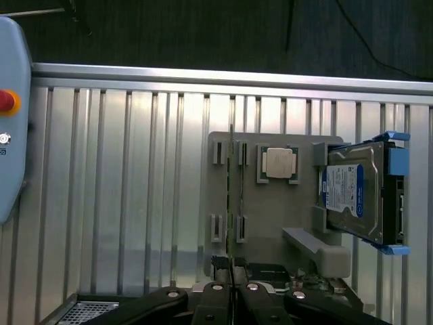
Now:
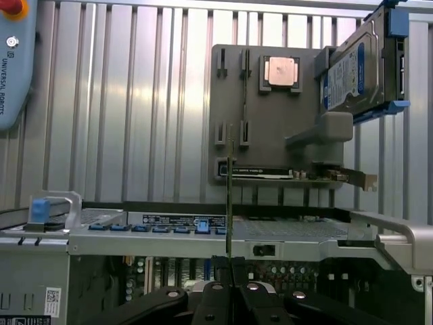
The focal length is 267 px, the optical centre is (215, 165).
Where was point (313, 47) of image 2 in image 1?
[312, 131]
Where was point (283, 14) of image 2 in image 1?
[282, 97]
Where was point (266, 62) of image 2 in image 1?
[264, 153]
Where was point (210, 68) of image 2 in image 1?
[206, 157]
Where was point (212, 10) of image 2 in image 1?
[208, 94]
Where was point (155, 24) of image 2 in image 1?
[150, 109]
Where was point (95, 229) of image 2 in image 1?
out of view
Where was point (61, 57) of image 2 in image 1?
[55, 145]
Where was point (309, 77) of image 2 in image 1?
[308, 165]
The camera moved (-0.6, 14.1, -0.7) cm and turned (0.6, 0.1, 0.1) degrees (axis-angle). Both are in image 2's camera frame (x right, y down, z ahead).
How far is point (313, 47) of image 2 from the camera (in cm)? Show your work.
Match in image 1: (312, 131)
Lens distortion: small
Corrected for the turn = (312, 131) rotated by (-0.6, -0.1, -0.1) degrees = (311, 134)
Parallax in y = 134 - 47 = 87 px
Pixels from centre = 134 - 165 = -31 px
Depth = (focal length * move down - pixels from centre * move ahead) / parallax = (267 * 14.1 - (-31) * (-0.7)) / 87 = (3764.7 - 21.7) / 87 = 3743 / 87 = 43.0 cm
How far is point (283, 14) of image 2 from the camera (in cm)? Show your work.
Match in image 1: (282, 97)
Lens distortion: small
Corrected for the turn = (282, 97) rotated by (-0.6, -0.1, -0.1) degrees = (281, 100)
Parallax in y = 100 - 14 = 86 px
Pixels from centre = 100 - 165 = -65 px
Depth = (focal length * move down - pixels from centre * move ahead) / parallax = (267 * 14.1 - (-65) * (-0.7)) / 86 = (3764.7 - 45.5) / 86 = 3719.2 / 86 = 43.2 cm
